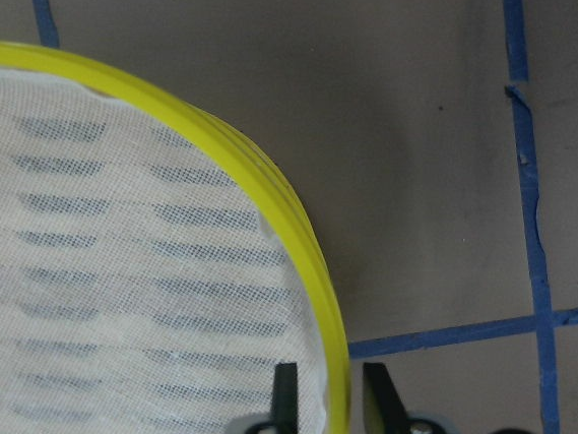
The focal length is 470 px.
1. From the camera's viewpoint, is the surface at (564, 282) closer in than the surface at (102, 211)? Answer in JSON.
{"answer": false}
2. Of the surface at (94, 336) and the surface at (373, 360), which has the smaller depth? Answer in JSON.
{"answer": "surface at (94, 336)"}
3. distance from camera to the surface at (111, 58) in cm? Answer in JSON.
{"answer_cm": 25.1}
